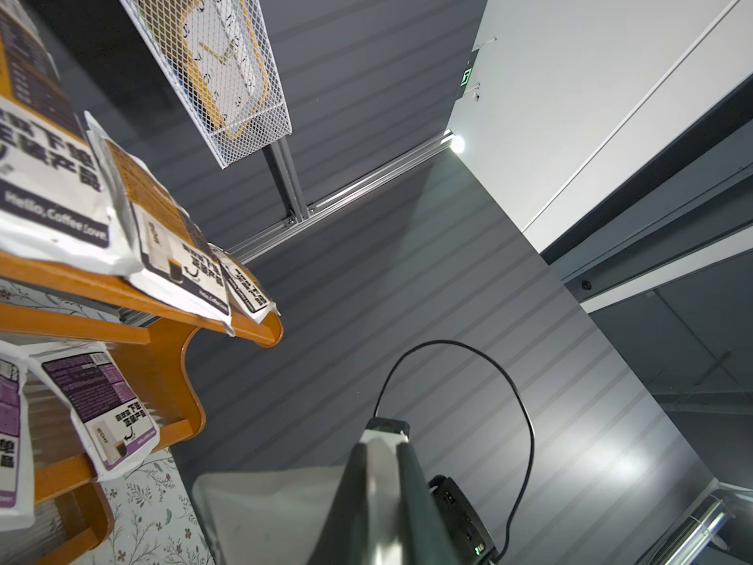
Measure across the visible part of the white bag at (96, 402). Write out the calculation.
Physical span ≈ 12.1 cm
Edge pixels: (60, 342), (136, 468)
Apparent span = √((136 - 60)² + (468 - 342)²) = 147 px
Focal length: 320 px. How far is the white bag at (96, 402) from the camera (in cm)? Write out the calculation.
Depth = focal length × physical span / apparent span = 320 × 12.1 / 147 = 26.3 cm
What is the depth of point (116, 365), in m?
0.334
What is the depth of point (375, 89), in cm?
61.9
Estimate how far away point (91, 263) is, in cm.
10.7
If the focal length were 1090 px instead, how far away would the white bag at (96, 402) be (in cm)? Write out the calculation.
Depth = focal length × physical span / apparent span = 1090 × 12.1 / 147 = 89.7 cm
